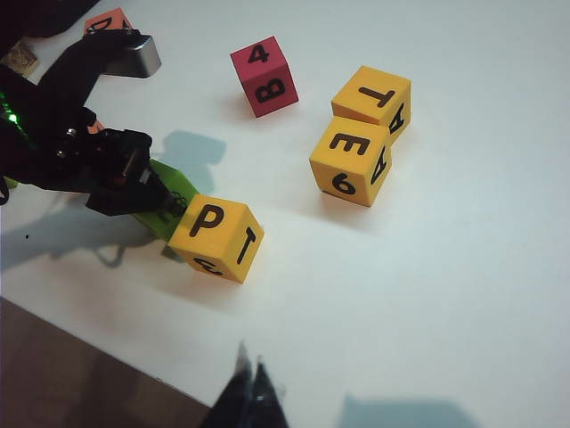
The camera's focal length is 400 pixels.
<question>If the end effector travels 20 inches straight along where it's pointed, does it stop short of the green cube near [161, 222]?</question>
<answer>no</answer>
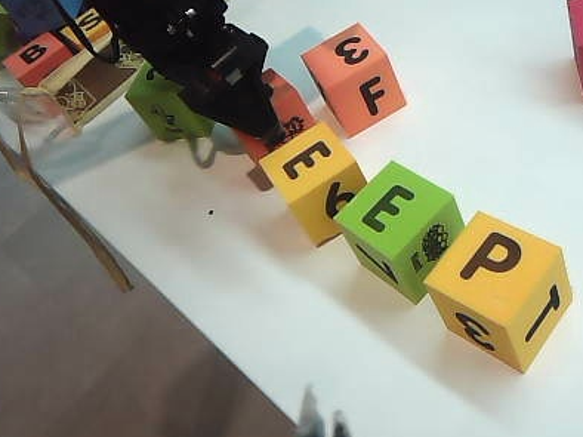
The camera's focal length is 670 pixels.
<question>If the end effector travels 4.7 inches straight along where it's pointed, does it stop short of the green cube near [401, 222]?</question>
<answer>yes</answer>
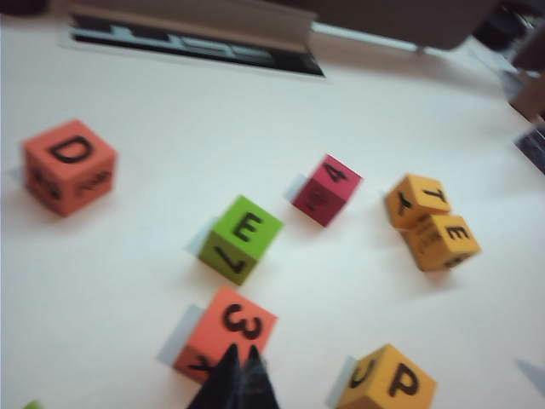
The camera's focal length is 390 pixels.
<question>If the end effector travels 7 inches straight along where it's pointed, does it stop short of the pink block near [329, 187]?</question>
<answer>yes</answer>
